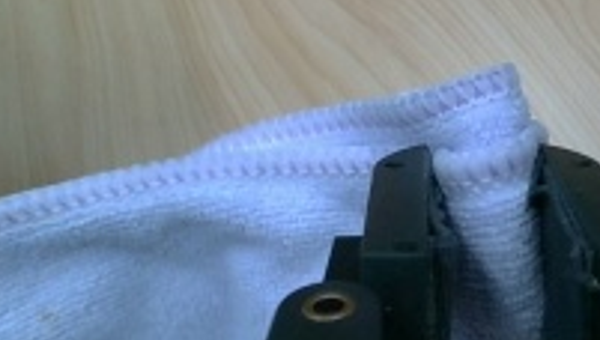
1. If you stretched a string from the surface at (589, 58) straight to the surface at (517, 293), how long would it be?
That's roughly 8 in.
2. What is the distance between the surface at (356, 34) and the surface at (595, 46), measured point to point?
Around 4 in.
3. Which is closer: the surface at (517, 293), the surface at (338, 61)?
It looks like the surface at (517, 293) is nearer.
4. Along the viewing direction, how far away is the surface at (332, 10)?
About 12 in from the camera.
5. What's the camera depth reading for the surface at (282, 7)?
About 12 in from the camera.
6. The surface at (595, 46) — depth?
10 in, roughly.
